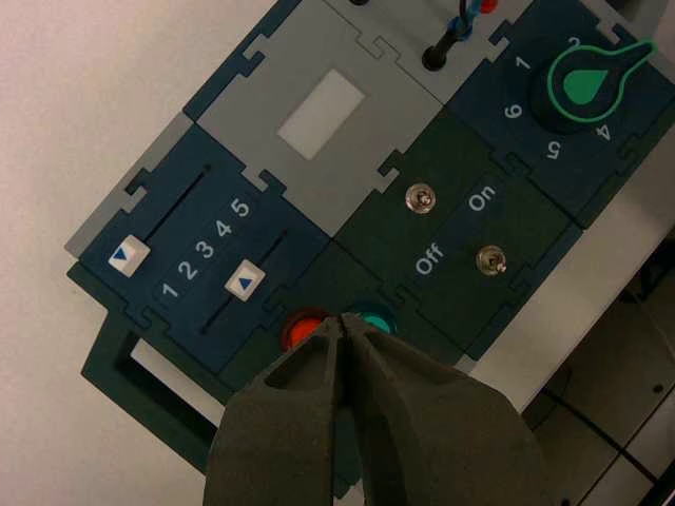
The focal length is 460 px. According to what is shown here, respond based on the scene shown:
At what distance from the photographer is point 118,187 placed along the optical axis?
0.787 ft

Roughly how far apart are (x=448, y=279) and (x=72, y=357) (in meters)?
0.27

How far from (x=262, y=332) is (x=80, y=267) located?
104mm

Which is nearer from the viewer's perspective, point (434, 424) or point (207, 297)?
point (434, 424)

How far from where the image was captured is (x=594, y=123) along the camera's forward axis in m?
0.25

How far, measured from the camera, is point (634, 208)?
1.193 ft

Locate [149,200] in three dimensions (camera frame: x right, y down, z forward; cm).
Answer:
(-10.2, -2.8, 24.1)

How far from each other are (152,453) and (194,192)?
8.30 inches

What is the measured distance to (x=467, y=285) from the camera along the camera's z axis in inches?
10.27

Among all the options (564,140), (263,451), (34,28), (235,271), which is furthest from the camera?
(34,28)

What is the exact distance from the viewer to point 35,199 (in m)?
0.32

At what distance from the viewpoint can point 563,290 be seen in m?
0.36

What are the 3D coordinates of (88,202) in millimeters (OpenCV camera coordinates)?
(-181, -36, 319)

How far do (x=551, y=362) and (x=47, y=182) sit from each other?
39.8 cm

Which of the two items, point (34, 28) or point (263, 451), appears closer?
point (263, 451)

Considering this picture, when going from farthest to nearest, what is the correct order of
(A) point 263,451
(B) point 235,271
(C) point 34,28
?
(C) point 34,28
(B) point 235,271
(A) point 263,451

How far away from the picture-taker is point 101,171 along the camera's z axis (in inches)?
12.59

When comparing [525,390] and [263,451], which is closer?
[263,451]

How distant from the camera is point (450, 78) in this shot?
25.9cm

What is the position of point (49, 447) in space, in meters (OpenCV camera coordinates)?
(-0.212, 0.143, 0.320)

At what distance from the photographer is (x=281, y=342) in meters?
0.25

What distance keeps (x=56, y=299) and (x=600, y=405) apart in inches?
21.20

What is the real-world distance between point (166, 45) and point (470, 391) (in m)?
0.34
